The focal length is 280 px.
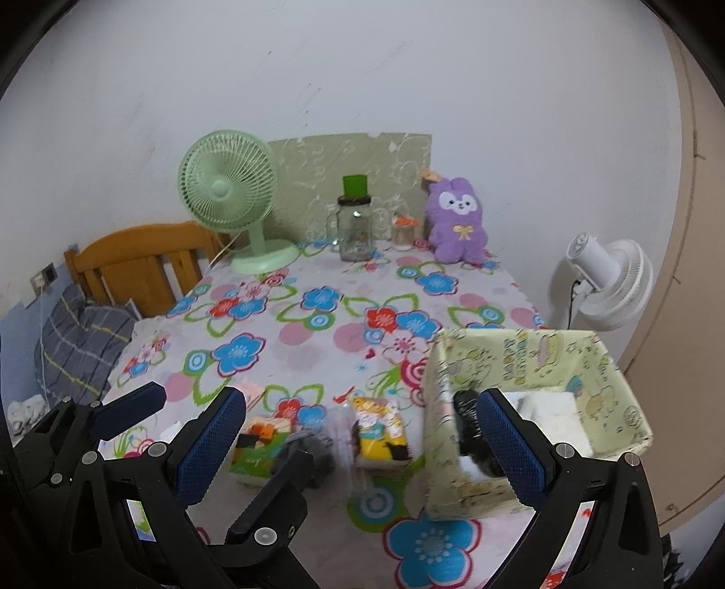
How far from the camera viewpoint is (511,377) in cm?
26.8

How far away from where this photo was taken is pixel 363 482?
21.5 cm

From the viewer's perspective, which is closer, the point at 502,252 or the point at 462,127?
the point at 462,127

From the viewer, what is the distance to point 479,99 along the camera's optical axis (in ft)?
1.618

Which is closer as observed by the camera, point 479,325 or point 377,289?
point 479,325

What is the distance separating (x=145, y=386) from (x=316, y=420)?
195mm

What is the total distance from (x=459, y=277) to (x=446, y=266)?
0.056 m

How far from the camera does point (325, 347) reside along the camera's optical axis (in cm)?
38.6

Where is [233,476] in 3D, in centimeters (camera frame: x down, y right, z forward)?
(15.8, -12.1, 21.1)

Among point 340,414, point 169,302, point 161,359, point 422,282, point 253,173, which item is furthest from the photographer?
point 169,302

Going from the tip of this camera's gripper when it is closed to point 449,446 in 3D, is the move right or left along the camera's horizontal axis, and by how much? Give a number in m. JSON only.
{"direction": "right", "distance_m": 0.056}

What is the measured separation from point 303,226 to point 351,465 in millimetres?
630

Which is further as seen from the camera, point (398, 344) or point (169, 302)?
point (169, 302)

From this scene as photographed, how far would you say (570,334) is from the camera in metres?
0.239

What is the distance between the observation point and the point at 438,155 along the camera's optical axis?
0.592 m

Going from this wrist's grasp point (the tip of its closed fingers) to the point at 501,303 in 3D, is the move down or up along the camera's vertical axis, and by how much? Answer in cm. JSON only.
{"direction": "up", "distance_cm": 5.0}

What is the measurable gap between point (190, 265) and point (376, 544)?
2.839 ft

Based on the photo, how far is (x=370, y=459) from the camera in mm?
215

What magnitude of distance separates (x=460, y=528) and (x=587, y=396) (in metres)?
0.189

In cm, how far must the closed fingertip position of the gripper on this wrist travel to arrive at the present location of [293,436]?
13.8

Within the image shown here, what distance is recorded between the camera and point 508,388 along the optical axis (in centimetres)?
27.6

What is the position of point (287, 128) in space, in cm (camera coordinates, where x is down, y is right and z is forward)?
(-45.0, -17.8, 56.7)

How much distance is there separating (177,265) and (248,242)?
27.2 cm

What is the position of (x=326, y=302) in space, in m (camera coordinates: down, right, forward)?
(-0.015, -0.058, 0.483)

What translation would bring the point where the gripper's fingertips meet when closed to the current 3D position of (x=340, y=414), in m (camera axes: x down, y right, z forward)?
(0.079, -0.022, 0.165)

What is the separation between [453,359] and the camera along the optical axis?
0.262m

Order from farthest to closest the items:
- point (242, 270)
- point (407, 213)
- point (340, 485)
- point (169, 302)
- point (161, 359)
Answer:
point (169, 302)
point (407, 213)
point (242, 270)
point (161, 359)
point (340, 485)
